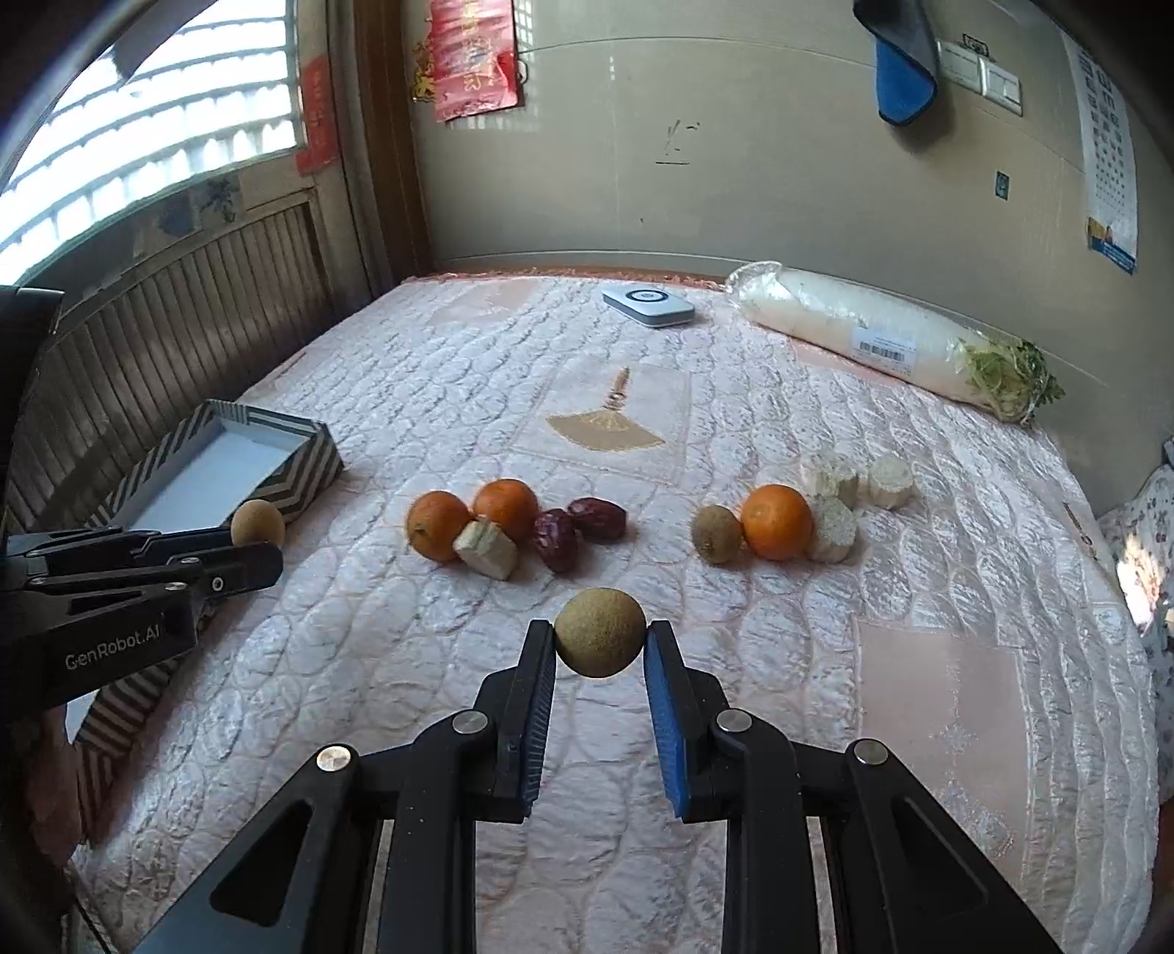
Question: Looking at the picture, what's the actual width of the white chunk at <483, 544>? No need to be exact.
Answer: 3 centimetres

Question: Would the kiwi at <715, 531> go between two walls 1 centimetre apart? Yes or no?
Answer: No

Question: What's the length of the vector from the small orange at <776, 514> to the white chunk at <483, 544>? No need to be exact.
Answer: 13 centimetres

